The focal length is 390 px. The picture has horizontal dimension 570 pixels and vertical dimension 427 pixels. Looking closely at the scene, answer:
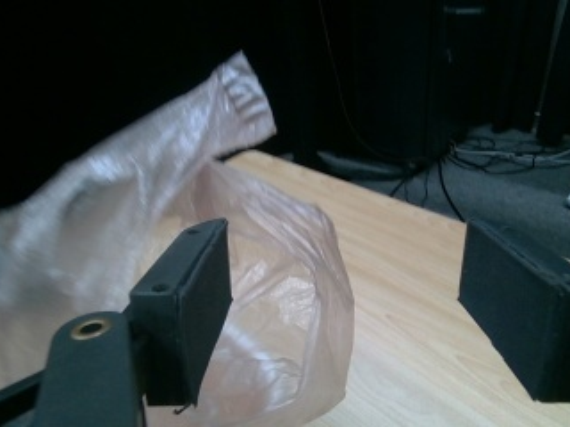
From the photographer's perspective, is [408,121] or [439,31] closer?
[439,31]

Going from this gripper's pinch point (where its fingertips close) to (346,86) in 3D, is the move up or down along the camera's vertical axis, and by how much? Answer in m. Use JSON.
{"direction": "up", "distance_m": 0.519}

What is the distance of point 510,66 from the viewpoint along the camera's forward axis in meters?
1.786

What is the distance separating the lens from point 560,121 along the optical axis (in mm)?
1730

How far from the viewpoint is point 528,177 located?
1.624 meters

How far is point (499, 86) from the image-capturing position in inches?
73.43

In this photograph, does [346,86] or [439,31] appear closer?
[439,31]

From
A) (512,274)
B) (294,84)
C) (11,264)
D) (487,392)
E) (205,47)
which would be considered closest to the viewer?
(512,274)

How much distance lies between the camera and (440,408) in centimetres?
30.3

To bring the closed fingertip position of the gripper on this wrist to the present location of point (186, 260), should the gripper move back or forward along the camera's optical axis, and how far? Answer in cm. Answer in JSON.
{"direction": "back", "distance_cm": 3.3}

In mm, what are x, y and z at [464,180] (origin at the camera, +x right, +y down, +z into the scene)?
(801, -148, 1681)

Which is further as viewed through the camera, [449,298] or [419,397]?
[449,298]

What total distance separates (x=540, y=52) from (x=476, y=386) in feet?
6.352

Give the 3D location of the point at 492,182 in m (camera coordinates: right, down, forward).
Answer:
(0.908, -0.136, 1.632)

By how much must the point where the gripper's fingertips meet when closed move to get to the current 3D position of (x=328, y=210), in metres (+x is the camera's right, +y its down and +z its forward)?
(0.046, -0.010, 0.434)

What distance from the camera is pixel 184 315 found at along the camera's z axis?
69mm

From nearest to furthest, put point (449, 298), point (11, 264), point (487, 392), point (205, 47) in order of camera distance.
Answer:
point (11, 264), point (487, 392), point (449, 298), point (205, 47)

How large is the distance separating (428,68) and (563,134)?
89.0 centimetres

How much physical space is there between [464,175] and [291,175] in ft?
4.407

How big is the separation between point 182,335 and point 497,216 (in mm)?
1620

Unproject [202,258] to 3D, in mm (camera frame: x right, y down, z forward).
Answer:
(-17, 9, 81)

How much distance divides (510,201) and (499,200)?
40 millimetres

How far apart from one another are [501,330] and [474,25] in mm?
1727

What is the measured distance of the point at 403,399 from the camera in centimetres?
31.4

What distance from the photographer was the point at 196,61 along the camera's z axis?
132.0cm

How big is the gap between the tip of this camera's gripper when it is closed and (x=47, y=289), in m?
0.158

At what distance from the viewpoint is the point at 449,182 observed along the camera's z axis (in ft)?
5.517
